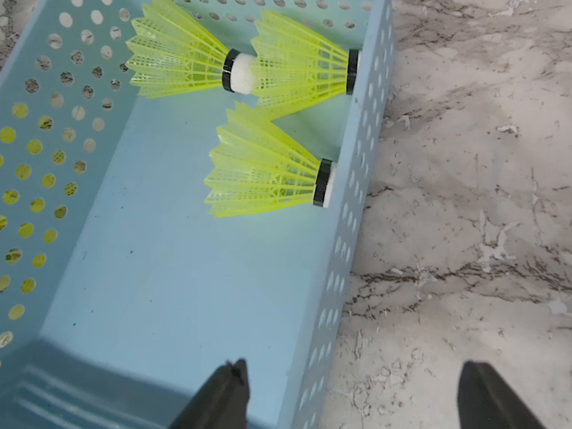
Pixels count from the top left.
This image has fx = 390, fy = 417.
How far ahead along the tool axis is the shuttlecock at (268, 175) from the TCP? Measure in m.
0.119

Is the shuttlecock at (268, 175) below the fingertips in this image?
no

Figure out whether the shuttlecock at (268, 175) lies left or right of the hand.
left

